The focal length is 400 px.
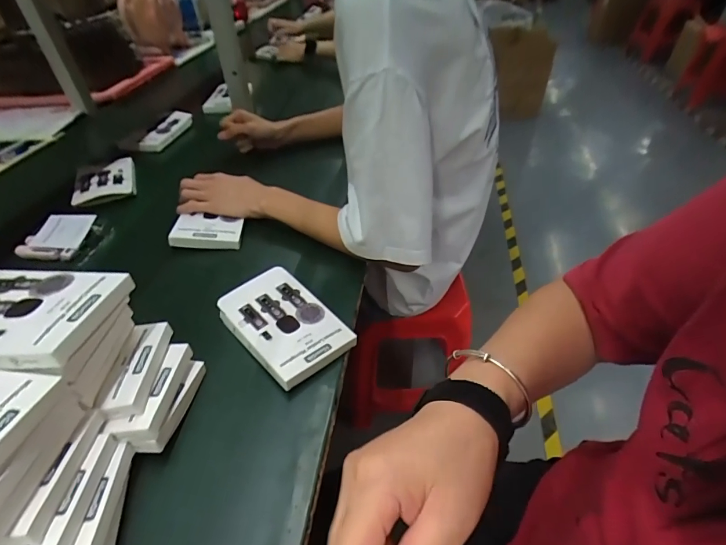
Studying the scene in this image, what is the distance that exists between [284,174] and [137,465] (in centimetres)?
69.2

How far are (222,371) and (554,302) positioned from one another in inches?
14.20

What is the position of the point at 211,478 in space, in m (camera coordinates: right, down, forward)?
(-0.143, 0.194, 0.372)

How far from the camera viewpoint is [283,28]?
1.298 m

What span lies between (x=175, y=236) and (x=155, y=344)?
0.770ft

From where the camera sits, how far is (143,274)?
0.639 m

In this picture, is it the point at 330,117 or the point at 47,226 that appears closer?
the point at 47,226

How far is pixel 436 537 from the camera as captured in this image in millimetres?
195

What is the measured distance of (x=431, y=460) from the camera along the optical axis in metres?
0.212

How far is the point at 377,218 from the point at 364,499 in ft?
1.250

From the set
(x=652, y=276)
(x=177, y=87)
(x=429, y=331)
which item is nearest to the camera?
(x=652, y=276)

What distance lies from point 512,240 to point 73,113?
1.735m

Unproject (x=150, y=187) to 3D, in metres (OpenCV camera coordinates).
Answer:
(-0.438, -0.175, 0.815)

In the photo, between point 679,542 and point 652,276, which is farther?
point 652,276

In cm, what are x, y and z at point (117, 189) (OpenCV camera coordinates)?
(-44.5, -15.1, 71.6)

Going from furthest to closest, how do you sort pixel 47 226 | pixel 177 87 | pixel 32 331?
1. pixel 177 87
2. pixel 47 226
3. pixel 32 331

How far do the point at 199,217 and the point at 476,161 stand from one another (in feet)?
1.525

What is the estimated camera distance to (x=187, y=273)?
0.650 meters

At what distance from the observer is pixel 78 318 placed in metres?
0.329

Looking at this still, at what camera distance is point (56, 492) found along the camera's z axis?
0.991 ft

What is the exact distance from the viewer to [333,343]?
46.6 centimetres

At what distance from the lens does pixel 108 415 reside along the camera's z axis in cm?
36.0

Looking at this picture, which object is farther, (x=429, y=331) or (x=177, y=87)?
(x=177, y=87)
